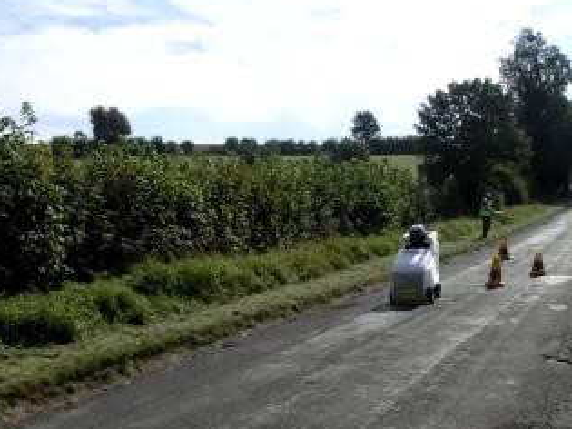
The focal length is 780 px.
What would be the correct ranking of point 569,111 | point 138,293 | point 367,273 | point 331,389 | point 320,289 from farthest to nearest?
point 569,111, point 367,273, point 320,289, point 138,293, point 331,389

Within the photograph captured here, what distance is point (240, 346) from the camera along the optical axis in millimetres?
12216

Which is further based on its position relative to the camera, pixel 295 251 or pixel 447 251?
pixel 447 251

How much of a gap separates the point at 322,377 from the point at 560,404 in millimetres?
3004

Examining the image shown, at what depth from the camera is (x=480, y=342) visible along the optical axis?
1216 cm

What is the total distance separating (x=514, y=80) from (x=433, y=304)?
221 feet

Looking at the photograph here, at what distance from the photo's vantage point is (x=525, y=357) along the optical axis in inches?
439

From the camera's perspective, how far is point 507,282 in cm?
1964

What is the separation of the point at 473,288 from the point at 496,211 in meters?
24.0

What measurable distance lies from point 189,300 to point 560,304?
308 inches

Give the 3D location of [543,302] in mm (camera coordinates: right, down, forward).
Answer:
(5607, 1906, 16433)

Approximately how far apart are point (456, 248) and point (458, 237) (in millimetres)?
4288

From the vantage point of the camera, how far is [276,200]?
2279 centimetres

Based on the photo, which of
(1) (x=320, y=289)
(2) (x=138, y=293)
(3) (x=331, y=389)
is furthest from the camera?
(1) (x=320, y=289)

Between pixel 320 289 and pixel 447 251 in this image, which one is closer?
pixel 320 289

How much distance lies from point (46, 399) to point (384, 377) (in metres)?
4.15

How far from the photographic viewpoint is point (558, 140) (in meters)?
75.7

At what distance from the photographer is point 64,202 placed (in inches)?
586

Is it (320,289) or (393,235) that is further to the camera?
(393,235)

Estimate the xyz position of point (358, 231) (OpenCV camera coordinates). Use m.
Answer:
(2.77, 0.66, 29.35)

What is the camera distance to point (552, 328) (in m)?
13.4

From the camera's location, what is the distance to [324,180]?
27208 millimetres

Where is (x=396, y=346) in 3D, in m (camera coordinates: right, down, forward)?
(1.73, 2.05, 11.91)
